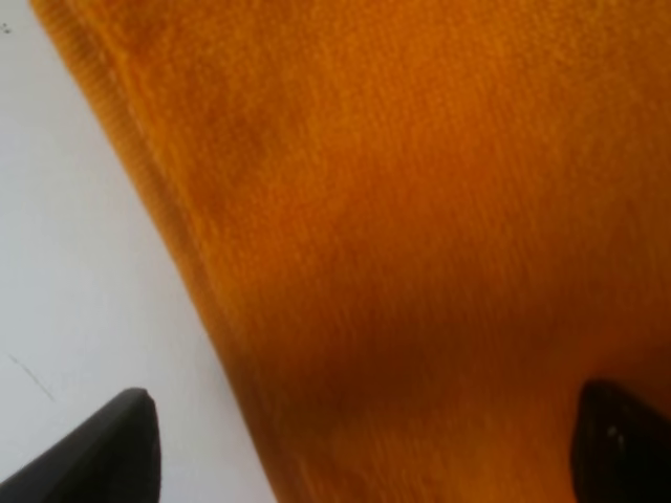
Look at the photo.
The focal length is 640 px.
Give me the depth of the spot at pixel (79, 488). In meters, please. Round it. About 0.08 m.
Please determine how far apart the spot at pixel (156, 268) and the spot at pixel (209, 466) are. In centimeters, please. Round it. About 5 cm.
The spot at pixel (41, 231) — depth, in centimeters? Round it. About 14 cm.
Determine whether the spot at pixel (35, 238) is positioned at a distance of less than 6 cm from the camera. No.
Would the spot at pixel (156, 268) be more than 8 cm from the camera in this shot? Yes.
